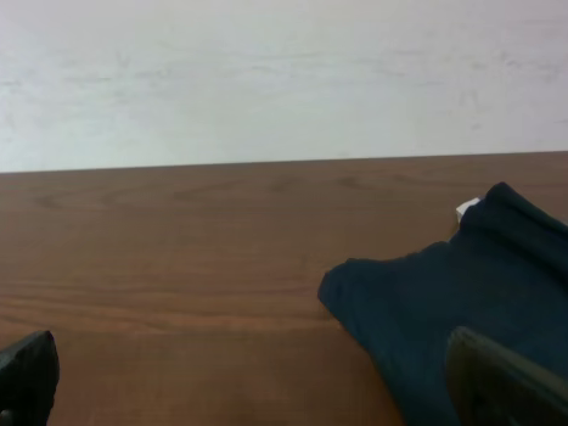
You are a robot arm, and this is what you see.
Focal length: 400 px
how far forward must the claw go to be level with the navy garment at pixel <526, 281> 19.5 cm
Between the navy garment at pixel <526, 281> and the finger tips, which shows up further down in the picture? the finger tips
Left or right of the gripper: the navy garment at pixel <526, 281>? right
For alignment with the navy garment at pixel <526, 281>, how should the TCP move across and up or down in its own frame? 22.2 cm right, 10.6 cm down
